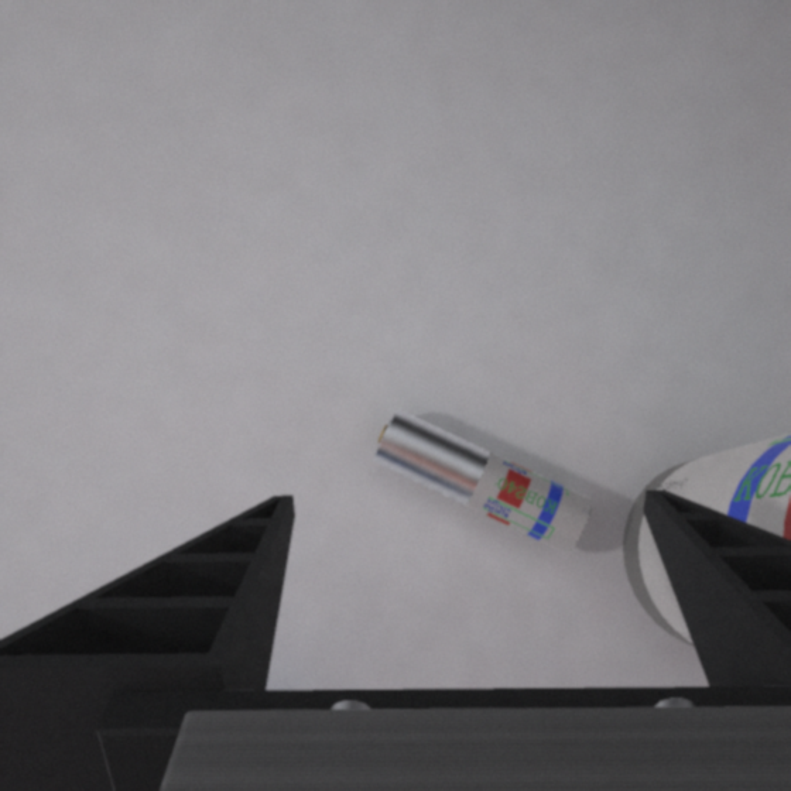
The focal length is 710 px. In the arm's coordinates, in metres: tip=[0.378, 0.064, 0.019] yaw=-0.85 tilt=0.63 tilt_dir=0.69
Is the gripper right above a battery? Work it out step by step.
Battery: at (483, 480)
Going straight down, the gripper lands at: (436, 519)
Error right in the picture ≈ 0.013 m
Error up in the picture ≈ 0.011 m
Picture right, in the arm's axes = (cos(yaw), sin(yaw)) = (cos(-0.85), sin(-0.85)) = (0.660, -0.751)
Picture up, in the arm's axes = (-sin(yaw), cos(yaw)) = (0.751, 0.660)
Move = error right * picture right + error up * picture up = 0.013 * (0.660, -0.751) + 0.011 * (0.751, 0.660) = (0.017, -0.003) m
Goal = tip + move = (0.378, 0.064) + (0.017, -0.003) = (0.395, 0.061) m
Length of the move = sqrt(0.017^2 + (-0.003)^2) = 0.017 m
Lined up (within 0.02 m)? 0.017 < 0.02, so yes
